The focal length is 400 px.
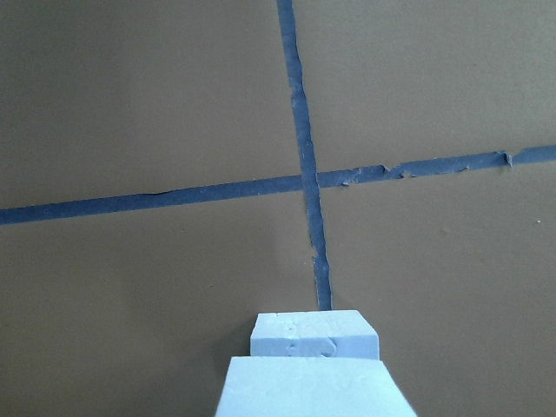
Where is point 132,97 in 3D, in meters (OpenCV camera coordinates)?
(-0.089, -0.069, 0.248)

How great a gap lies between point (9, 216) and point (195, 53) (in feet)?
0.495

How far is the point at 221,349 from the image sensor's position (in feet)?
0.786

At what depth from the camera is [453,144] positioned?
24.5cm

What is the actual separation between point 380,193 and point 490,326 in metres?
0.102

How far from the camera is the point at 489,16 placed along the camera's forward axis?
0.250 m

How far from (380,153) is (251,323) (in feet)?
0.422

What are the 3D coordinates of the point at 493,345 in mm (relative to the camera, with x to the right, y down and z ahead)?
(128, 80, 239)

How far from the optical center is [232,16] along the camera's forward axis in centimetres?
25.0

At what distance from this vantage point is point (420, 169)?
0.245m

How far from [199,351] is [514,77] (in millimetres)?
253

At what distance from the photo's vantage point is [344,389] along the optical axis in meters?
0.140

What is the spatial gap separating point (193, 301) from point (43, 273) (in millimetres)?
92

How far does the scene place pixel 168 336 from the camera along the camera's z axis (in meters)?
0.240

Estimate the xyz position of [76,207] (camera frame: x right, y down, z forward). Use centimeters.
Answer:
(-12.2, -0.2, 24.4)

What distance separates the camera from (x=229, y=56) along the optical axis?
249mm

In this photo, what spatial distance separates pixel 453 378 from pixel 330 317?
90 millimetres

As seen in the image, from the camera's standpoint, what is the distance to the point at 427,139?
0.246 metres
